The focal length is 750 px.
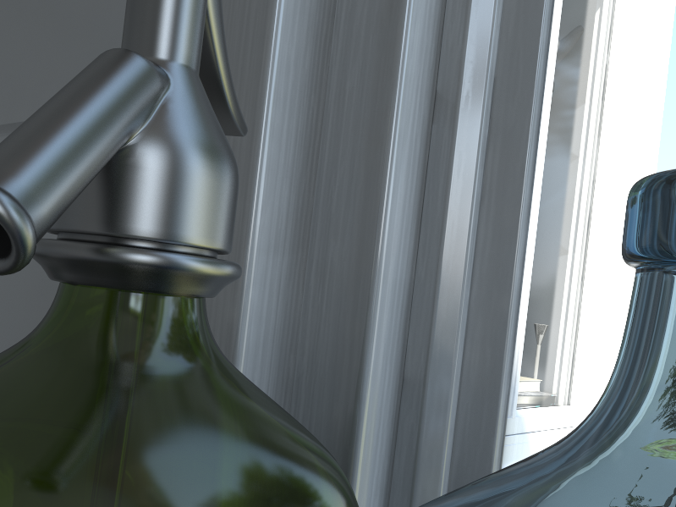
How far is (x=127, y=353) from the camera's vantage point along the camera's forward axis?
5909mm

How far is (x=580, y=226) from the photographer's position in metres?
0.27

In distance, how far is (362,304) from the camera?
274mm

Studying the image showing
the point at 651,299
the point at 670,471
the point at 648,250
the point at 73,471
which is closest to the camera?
the point at 648,250

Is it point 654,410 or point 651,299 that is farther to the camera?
point 654,410

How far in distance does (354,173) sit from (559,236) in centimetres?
8

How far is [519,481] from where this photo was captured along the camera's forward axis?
2.17 meters

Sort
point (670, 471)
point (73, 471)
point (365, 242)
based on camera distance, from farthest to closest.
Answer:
1. point (670, 471)
2. point (73, 471)
3. point (365, 242)

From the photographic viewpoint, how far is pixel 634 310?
6.82 feet

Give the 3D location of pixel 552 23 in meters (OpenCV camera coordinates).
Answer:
(0.08, -0.09, 0.29)

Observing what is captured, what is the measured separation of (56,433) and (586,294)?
345 centimetres

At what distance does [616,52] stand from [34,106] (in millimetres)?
305

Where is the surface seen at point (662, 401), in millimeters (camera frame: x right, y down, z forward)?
(2980, 1364, 6924)

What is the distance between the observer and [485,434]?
0.92ft

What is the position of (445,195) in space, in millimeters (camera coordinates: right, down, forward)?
(40, -21, 283)

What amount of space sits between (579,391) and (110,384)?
3.46 metres

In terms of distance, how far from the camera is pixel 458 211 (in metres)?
0.28

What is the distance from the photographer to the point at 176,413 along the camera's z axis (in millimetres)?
3390

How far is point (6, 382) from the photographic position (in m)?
2.57

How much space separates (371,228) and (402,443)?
0.08m

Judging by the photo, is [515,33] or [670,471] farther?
[670,471]

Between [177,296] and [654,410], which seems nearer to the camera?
[177,296]

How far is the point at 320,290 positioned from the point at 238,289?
0.11 ft
